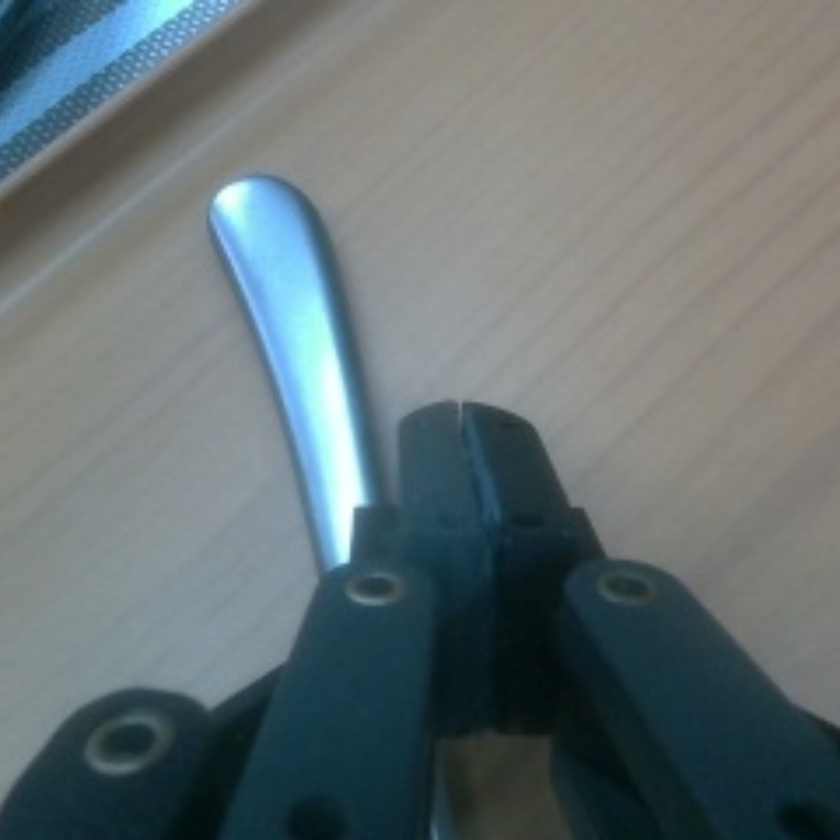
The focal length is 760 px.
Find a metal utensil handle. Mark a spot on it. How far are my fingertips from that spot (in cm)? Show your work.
Where the fingertips would meet: pixel (450, 470), depth ≈ 11.4 cm
Metal utensil handle: pixel (299, 358), depth ≈ 12.1 cm
Ahead = object depth - fingertip depth = 12.1 - 11.4 = 0.7 cm
Right of the fingertips ≈ -2.3 cm
Down from the fingertips ≈ -1.7 cm
Straight-line distance = sqrt(ahead^2 + right^2 + down^2) = sqrt(0.7^2 + (-2.3)^2 + (-1.7)^2) = 2.9 cm
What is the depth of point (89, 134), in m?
0.131
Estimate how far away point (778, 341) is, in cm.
12.2
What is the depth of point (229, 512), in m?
0.115
